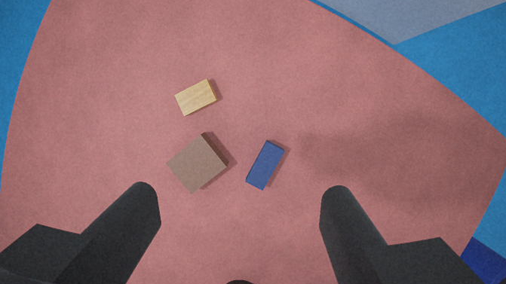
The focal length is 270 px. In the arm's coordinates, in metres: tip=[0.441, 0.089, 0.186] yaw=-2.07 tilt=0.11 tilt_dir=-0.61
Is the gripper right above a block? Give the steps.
Block: at (265, 165)
Spot straight below the gripper: (251, 144)
Error right in the picture ≈ 0.014 m
Error up in the picture ≈ -0.017 m
Picture right, in the arm's axes = (cos(yaw), sin(yaw)) = (cos(-2.07), sin(-2.07)) = (-0.479, -0.878)
Picture up, in the arm's axes = (-sin(yaw), cos(yaw)) = (0.878, -0.479)
Move = error right × picture right + error up × picture up = 0.014 × (-0.479, -0.878) + (-0.017) × (0.878, -0.479) = (-0.022, -0.004) m
Goal = tip + move = (0.441, 0.089) + (-0.022, -0.004) = (0.419, 0.085) m
Distance to move = √((-0.022)² + (-0.004)²) = 0.022 m
Lined up (within 0.02 m)? 0.022 ≥ 0.02, so no
